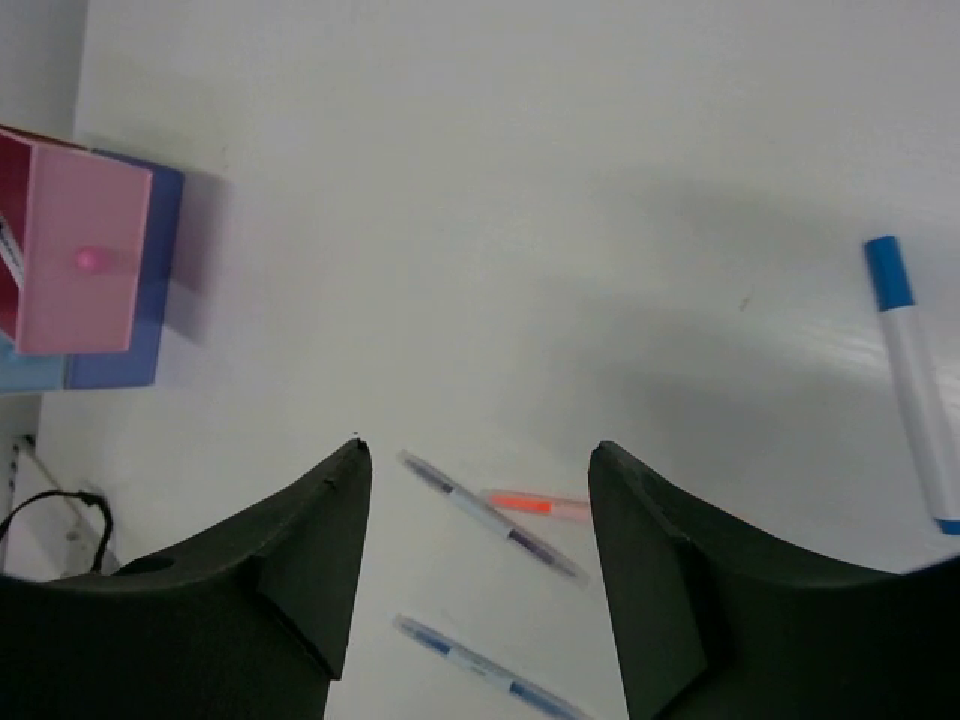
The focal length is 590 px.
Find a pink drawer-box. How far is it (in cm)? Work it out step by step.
Location: (75, 203)
Edge pixels: (75, 146), (75, 351)
Size in pixels = 351 - 146 = 205 px
True size ≈ 15.2 cm
Depth = focal length × true size / size in pixels = 590 × 15.2 / 205 = 43.7 cm
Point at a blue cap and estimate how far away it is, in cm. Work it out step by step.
Location: (888, 270)
Edge pixels: (879, 237), (897, 307)
Size in pixels = √((897 - 879)² + (307 - 237)²) = 72 px
True size ≈ 3.0 cm
Depth = focal length × true size / size in pixels = 590 × 3.0 / 72 = 24.6 cm
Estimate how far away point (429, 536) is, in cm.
39.4
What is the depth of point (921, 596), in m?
0.041
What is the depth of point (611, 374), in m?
0.317
